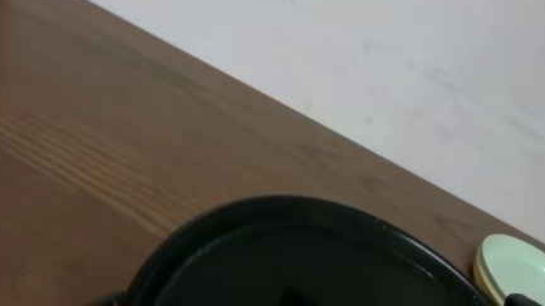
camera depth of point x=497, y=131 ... 55.7 centimetres.
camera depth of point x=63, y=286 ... 26.3 centimetres.
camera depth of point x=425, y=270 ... 39.9 centimetres.
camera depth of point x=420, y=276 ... 39.6 centimetres.
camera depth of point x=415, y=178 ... 60.8 centimetres.
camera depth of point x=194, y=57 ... 63.9 centimetres.
